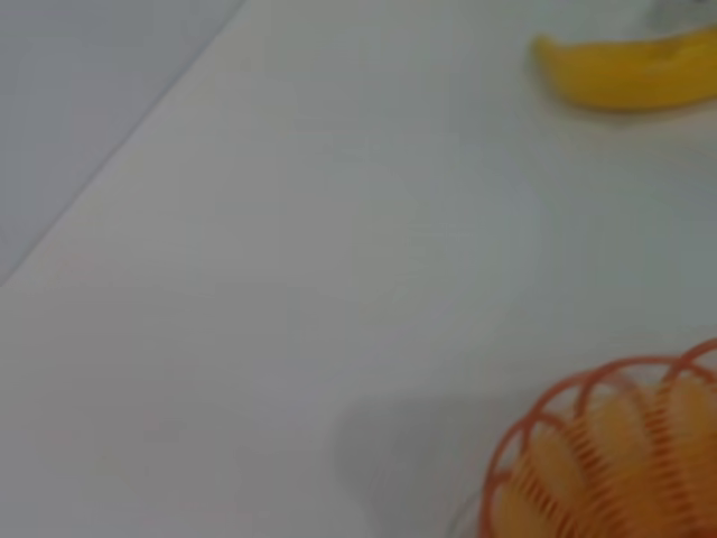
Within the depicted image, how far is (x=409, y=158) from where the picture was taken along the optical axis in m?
0.426

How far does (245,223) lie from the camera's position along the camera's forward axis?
1.378 ft

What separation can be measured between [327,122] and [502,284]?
0.180 metres

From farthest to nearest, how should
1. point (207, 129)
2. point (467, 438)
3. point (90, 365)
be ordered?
point (207, 129) → point (90, 365) → point (467, 438)

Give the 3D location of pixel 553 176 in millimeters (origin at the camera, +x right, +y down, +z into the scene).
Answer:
(116, -55, 392)

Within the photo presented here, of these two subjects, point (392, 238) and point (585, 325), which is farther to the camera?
point (392, 238)

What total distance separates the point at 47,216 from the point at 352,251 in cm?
20.2

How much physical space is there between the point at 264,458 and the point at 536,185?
212mm

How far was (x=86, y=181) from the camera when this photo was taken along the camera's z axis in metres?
0.453

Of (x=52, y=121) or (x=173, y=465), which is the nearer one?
(x=173, y=465)

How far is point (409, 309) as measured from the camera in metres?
0.355

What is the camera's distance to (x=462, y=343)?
1.105 ft

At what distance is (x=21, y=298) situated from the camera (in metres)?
0.419

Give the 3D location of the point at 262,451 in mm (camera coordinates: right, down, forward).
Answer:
(-42, 85, 324)

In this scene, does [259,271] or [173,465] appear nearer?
[173,465]

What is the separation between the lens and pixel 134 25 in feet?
1.446

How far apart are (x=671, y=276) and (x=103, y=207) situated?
34.4 centimetres

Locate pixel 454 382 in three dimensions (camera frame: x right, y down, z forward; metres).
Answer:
(0.049, 0.053, 0.325)

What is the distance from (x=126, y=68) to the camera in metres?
0.444

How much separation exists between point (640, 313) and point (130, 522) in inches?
10.12

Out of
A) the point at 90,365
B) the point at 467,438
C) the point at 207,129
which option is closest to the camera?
the point at 467,438

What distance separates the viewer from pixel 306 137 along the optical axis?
45.9 cm

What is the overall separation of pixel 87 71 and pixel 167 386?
20.1cm
